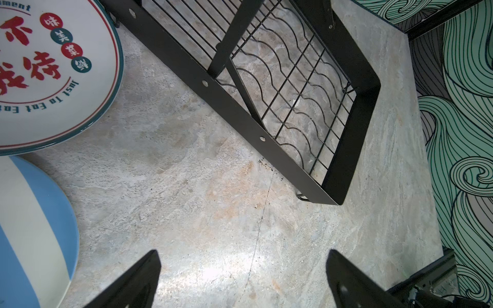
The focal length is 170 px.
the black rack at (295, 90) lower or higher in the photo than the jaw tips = Higher
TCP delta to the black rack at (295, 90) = Right 10.5 cm, up 4.7 cm, forward 29.3 cm
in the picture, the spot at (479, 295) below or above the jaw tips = Below
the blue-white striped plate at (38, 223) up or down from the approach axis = Down
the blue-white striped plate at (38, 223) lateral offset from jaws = Left 20.3 cm
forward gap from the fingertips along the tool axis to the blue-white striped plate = 6.8 cm
